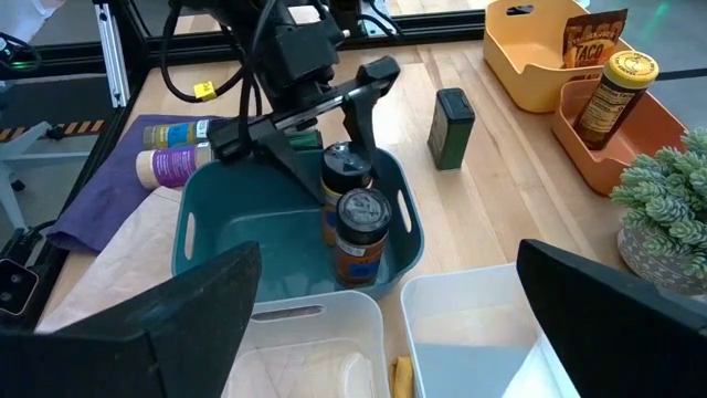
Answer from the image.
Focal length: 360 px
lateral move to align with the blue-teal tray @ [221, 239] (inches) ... 6.0 left
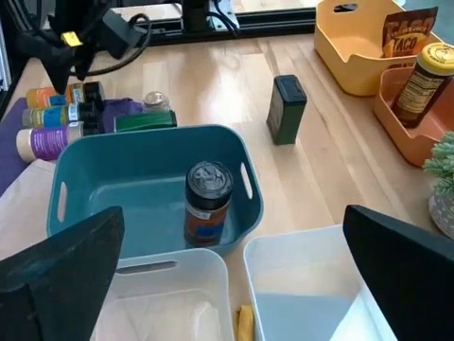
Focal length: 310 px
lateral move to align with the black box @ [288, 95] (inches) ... 4.0 right
